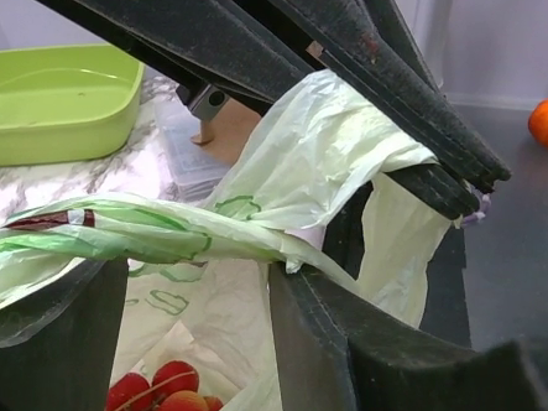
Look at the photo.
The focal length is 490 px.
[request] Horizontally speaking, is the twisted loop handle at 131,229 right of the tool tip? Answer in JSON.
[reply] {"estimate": false}
